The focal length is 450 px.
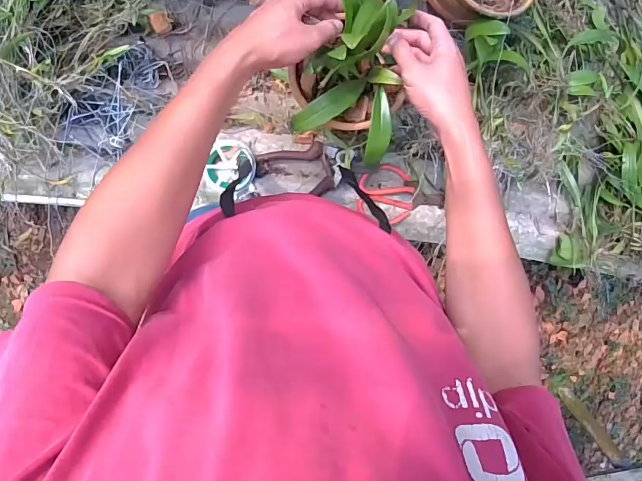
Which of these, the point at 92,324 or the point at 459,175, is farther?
the point at 459,175

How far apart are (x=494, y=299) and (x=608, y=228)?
1.981 ft

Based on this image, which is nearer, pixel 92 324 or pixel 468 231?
pixel 92 324

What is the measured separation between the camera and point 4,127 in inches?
20.94

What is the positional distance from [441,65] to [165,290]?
35.1 cm

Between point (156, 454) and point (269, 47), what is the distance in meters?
0.336

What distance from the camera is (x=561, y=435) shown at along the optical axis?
11.84 inches

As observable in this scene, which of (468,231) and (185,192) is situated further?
(468,231)

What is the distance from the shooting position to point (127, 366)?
0.257m

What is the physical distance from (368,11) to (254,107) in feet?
0.969

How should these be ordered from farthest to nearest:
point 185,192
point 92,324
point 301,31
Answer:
point 301,31, point 185,192, point 92,324

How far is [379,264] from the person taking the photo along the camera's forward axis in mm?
366

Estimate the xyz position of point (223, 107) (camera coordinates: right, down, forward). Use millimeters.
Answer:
(-80, -114, 365)

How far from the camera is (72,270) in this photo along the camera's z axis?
0.283 metres

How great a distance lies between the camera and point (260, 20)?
37.5cm

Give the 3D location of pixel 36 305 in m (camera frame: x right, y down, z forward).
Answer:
(-0.192, 0.042, 0.259)

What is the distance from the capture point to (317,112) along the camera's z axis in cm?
49.0

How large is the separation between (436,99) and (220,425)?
0.359 meters

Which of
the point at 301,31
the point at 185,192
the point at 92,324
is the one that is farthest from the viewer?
the point at 301,31

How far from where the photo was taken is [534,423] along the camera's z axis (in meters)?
0.296

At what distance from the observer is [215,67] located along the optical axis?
355 millimetres

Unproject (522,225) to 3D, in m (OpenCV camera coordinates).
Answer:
(0.396, -0.035, 0.818)

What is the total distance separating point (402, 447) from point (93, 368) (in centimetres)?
18.5
